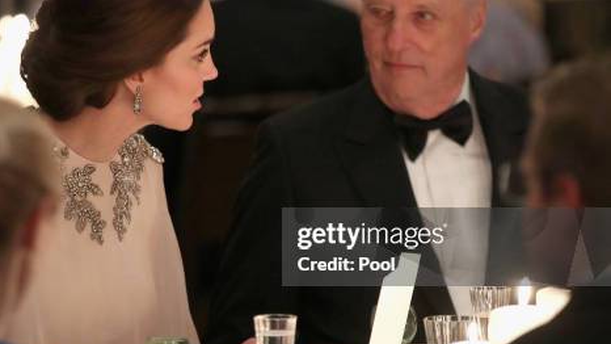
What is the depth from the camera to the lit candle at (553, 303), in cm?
432.9
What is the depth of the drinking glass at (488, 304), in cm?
451.0
